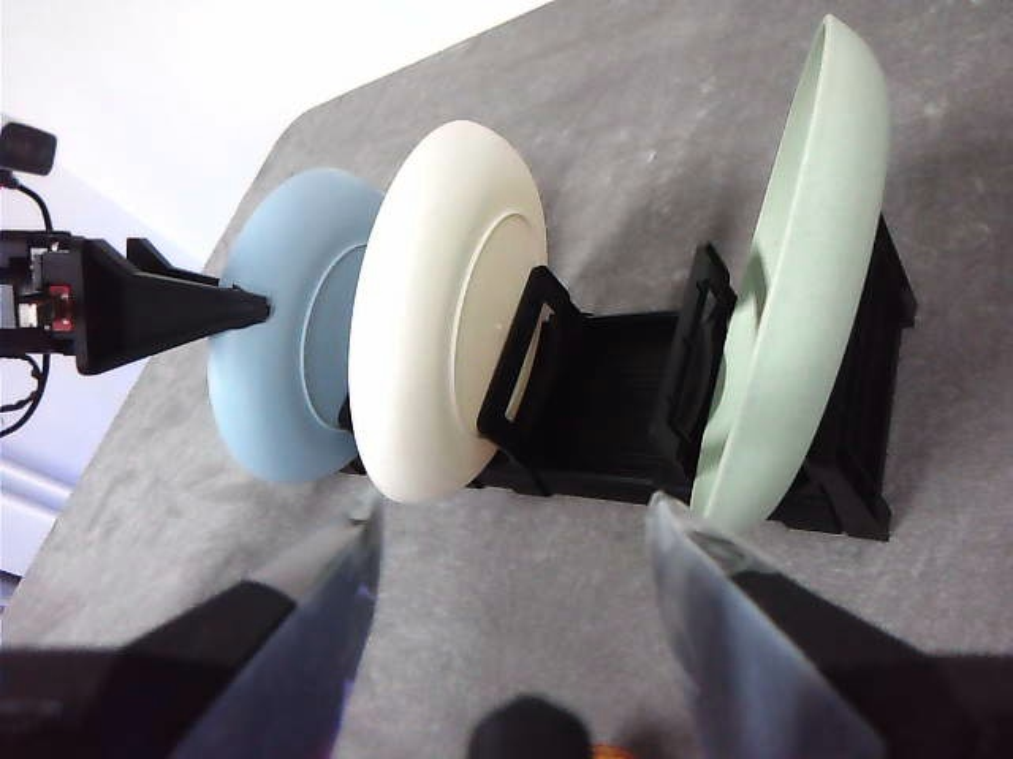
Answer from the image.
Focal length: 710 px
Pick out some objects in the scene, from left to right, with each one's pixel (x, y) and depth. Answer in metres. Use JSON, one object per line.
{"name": "white plate", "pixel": [455, 242], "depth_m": 0.305}
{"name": "white plate", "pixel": [790, 328], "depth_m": 0.190}

